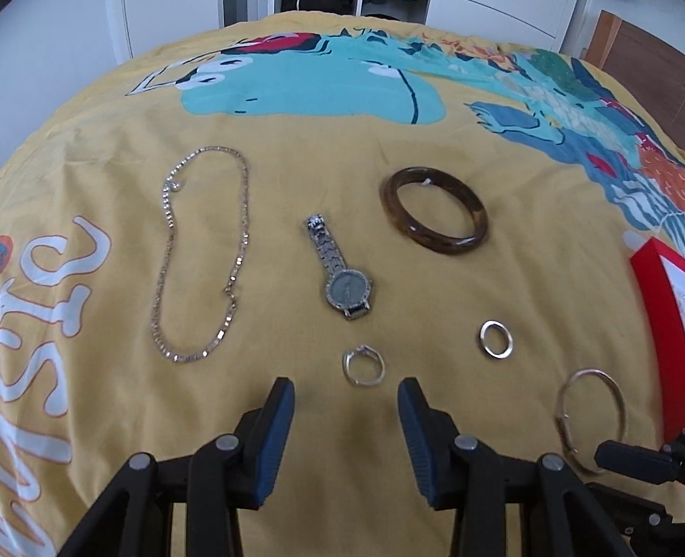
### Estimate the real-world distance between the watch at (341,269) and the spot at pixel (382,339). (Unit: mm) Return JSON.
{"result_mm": 44}

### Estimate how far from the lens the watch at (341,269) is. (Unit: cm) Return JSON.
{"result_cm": 16.2}

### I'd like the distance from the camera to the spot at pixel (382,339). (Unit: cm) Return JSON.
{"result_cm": 14.1}

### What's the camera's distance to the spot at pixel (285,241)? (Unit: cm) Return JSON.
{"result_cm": 17.0}

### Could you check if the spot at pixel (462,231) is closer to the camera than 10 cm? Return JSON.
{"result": false}

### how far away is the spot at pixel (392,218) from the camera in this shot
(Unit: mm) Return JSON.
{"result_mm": 184}

